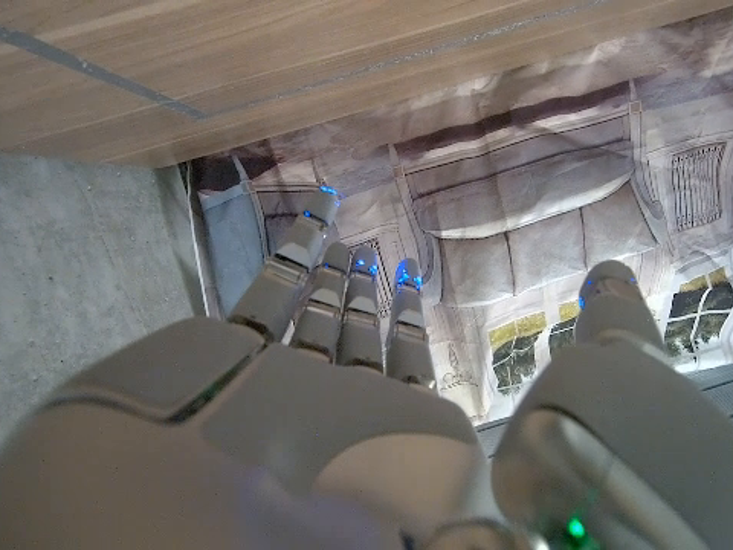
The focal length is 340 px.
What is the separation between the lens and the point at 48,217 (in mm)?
520

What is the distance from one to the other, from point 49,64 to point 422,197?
22.71 inches

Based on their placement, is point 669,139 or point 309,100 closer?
point 309,100

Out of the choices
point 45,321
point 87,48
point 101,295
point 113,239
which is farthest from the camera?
point 113,239

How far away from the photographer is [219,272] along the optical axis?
76.4 centimetres

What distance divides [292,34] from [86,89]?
208 mm

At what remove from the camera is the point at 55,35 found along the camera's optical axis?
0.28m

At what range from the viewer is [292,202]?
0.79 metres

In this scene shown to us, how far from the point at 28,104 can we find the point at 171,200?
43.6cm

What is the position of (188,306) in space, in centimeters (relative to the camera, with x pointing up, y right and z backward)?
(-6.5, -38.4, -78.3)

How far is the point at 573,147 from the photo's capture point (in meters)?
0.74

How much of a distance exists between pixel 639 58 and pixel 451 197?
0.52m

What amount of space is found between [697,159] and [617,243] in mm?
299

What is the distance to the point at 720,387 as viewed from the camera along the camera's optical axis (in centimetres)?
158.9

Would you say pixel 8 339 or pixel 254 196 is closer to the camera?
pixel 8 339

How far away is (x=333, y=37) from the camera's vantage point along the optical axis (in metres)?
0.38

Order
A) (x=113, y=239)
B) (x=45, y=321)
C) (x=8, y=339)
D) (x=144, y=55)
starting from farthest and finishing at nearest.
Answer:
(x=113, y=239)
(x=45, y=321)
(x=8, y=339)
(x=144, y=55)

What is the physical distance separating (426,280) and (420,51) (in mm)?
464

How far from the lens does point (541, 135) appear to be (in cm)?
73.0

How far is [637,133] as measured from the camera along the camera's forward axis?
0.76 meters

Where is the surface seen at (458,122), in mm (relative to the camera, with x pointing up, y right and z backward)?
(306, 205, -732)

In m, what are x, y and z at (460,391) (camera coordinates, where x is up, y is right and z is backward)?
(-0.298, 0.262, -0.903)

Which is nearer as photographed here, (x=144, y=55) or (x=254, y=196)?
(x=144, y=55)
